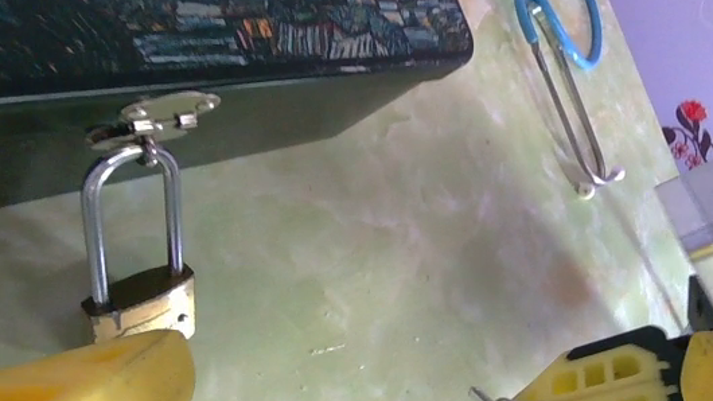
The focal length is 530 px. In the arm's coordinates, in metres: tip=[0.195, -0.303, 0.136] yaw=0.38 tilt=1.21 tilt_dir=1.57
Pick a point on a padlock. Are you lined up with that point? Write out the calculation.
Padlock: at (151, 300)
Spot straight below the gripper: (170, 384)
Error right in the image ≈ -0.021 m
Error up in the image ≈ 0.018 m
Image right, in the arm's axes = (cos(yaw), sin(yaw)) = (cos(0.38), sin(0.38)) = (0.929, 0.371)
Image up, in the arm's axes = (-sin(yaw), cos(yaw)) = (-0.371, 0.929)
Move = error right × image right + error up × image up = -0.021 × (0.929, 0.371) + 0.018 × (-0.371, 0.929) = (-0.026, 0.009) m
Goal = tip + move = (0.195, -0.303) + (-0.026, 0.009) = (0.169, -0.294) m
Length of the move = √((-0.026)² + 0.009²) = 0.028 m
Lined up (within 0.02 m)? 0.028 ≥ 0.02, so no
